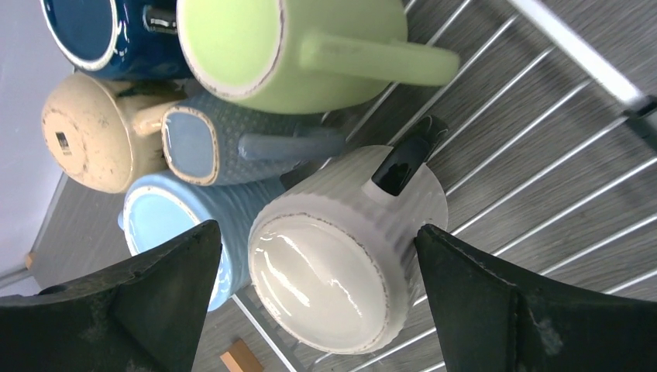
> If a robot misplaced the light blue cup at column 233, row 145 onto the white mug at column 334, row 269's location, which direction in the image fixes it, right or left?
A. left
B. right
A.
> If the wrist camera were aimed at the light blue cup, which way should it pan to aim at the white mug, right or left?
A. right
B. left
A.
